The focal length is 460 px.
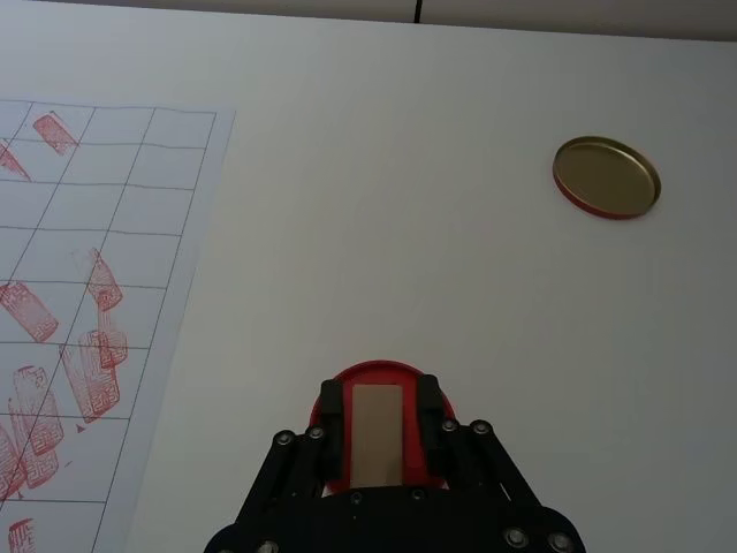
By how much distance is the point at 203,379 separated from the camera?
0.681 ft

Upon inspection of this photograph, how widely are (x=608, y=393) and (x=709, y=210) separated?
15.2 cm

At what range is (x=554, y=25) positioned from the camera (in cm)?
38.3

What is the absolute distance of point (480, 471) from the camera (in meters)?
0.132

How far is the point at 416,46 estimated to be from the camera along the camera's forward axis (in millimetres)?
343

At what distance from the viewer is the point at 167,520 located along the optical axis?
0.178 meters

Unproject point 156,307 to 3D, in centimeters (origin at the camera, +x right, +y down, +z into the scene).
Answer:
(-10.5, 1.5, 22.4)

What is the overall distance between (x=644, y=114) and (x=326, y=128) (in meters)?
0.227

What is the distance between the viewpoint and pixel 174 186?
0.263 metres

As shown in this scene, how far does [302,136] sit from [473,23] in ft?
0.663

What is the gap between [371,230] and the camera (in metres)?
0.256

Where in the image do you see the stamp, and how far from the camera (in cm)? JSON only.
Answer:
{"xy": [377, 433], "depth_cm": 15.1}

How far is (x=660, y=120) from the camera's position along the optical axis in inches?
12.58

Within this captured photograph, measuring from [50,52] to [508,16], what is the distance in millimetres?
351

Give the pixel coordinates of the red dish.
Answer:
(380, 378)

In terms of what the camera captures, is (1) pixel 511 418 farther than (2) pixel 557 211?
No

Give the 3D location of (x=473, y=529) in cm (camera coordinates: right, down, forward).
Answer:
(2.5, 5.8, 10.4)

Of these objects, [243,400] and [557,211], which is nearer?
[243,400]

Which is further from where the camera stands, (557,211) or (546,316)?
(557,211)
